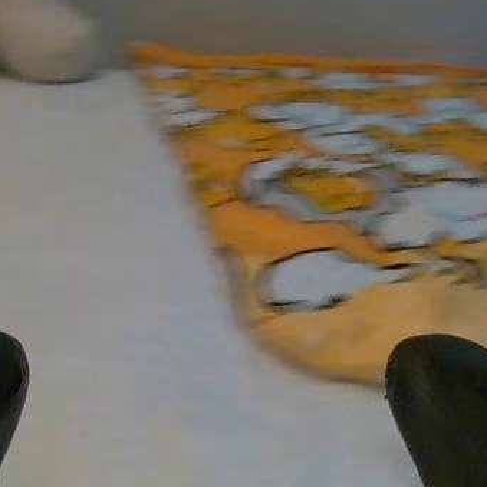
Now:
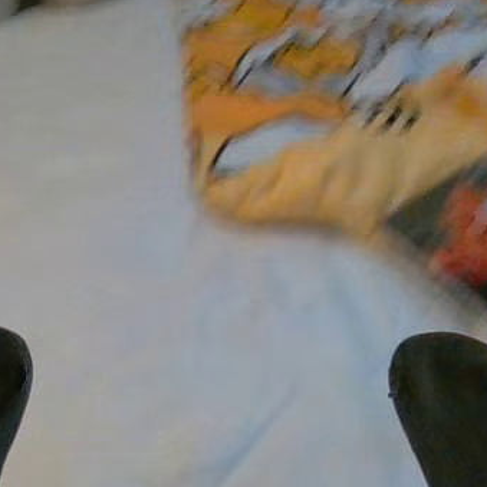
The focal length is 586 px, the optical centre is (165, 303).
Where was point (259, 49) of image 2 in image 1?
[260, 167]
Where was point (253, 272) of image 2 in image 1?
[356, 439]
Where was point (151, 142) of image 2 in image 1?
[169, 251]
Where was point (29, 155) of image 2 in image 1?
[14, 241]
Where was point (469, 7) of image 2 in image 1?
[452, 167]
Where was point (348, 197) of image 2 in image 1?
hidden
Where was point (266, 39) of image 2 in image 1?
[265, 158]
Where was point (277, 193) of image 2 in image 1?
[368, 342]
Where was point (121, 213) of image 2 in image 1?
[158, 336]
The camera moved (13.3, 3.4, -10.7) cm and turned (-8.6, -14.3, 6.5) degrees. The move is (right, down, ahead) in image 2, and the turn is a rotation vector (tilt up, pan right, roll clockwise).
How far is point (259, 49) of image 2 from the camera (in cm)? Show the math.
In image 1: (260, 167)
Lens distortion: small
Without the rotation = (260, 167) rotated by (8.6, 14.3, -6.5) degrees = (405, 35)
Disparity in x = 405 − 259 = 146 px
Pixels from centre = 405 − 165 = 240 px
Depth = (focal length × move right − pixels from centre × move ahead) ÷ disparity = (586 × 13.3 − 240 × (-10.7)) ÷ 146 = (7793.8 − (-2568)) ÷ 146 = 10361.8 ÷ 146 = 71.0 cm
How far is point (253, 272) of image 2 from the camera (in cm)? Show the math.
In image 1: (356, 439)
Lens distortion: small
Without the rotation = (356, 439) rotated by (8.6, 14.3, -6.5) degrees = (541, 326)
Disparity in x = 541 − 253 = 288 px
Pixels from centre = 541 − 165 = 376 px
Depth = (focal length × move right − pixels from centre × move ahead) ÷ disparity = (586 × 13.3 − 376 × (-10.7)) ÷ 288 = (7793.8 − (-4023.2)) ÷ 288 = 11817 ÷ 288 = 41.0 cm
